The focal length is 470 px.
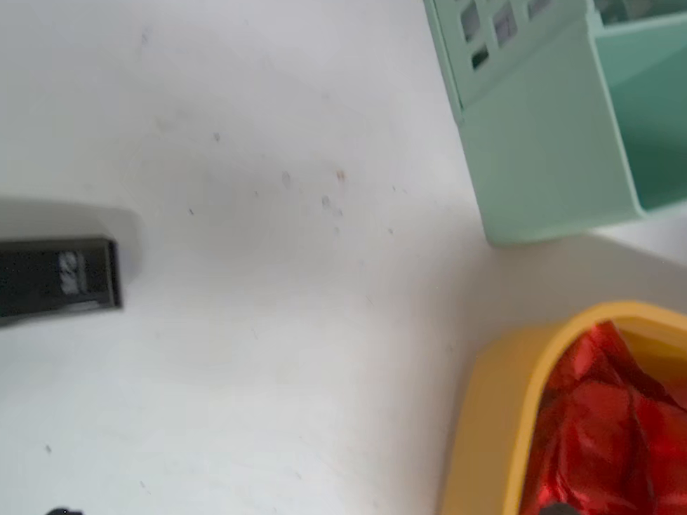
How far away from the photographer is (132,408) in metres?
0.196

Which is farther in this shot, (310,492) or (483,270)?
(483,270)

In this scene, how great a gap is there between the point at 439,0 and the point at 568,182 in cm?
11.4

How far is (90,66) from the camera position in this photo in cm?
20.5

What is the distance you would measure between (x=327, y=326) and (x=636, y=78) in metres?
0.190

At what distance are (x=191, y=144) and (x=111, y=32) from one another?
0.194 ft

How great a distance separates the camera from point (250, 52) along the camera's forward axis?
22.5 centimetres

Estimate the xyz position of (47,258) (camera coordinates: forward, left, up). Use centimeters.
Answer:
(16.2, 10.6, 0.0)

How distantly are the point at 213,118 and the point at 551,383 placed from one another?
0.184 m

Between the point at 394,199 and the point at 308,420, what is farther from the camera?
the point at 394,199

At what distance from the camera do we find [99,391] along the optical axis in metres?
0.193

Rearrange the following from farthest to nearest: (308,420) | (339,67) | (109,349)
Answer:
(339,67), (308,420), (109,349)

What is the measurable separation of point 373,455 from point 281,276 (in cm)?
9.0

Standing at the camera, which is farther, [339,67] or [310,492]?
[339,67]

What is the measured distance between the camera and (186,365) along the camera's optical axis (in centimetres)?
20.3

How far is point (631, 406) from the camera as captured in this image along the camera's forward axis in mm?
188

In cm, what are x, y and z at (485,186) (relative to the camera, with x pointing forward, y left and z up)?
(24.1, -7.0, 3.3)

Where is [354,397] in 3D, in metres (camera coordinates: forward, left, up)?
(0.222, -0.004, -0.062)

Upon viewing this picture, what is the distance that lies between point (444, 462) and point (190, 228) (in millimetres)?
160

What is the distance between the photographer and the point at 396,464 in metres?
0.225

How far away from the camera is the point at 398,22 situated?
0.248 m

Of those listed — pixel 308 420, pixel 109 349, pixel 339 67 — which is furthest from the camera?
pixel 339 67

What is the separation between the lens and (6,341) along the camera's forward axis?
0.185 metres
